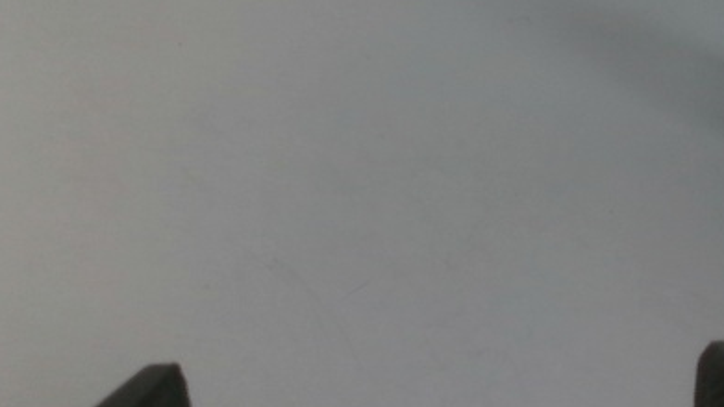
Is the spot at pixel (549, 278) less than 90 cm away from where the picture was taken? Yes.
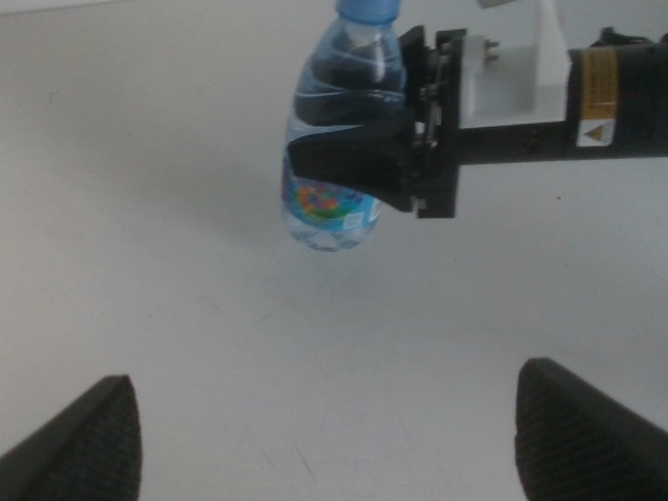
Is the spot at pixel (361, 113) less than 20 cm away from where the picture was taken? No.
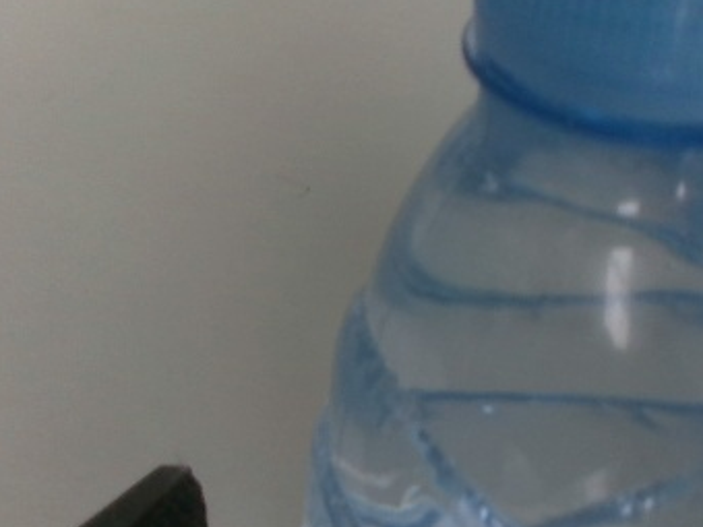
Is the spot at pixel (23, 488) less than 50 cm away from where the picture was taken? Yes.
